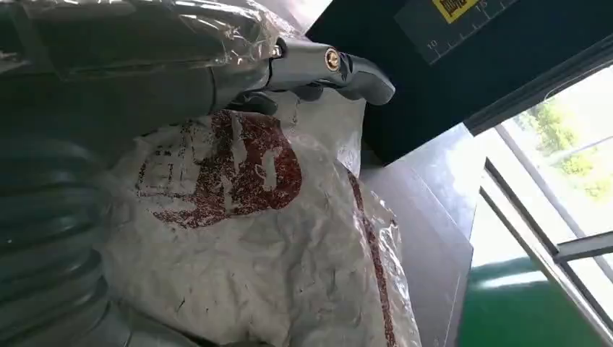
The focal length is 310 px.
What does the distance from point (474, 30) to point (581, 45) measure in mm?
64

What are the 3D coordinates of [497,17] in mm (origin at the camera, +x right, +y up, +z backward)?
(127, 108, -209)

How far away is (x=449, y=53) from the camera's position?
23.4cm

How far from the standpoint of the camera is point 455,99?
9.73 inches

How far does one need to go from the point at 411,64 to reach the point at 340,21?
0.07 metres

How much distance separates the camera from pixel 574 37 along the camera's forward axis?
195 mm

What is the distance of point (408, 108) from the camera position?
0.888ft

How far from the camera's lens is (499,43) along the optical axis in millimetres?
215

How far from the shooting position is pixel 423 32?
23.7cm

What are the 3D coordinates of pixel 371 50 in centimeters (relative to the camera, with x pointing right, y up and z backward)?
(5.1, 10.6, -26.4)

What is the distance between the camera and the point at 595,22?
187 mm

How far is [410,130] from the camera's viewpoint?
27.9cm

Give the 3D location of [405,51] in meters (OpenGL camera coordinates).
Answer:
(0.076, 0.100, -0.250)

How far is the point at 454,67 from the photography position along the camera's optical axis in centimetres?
23.7
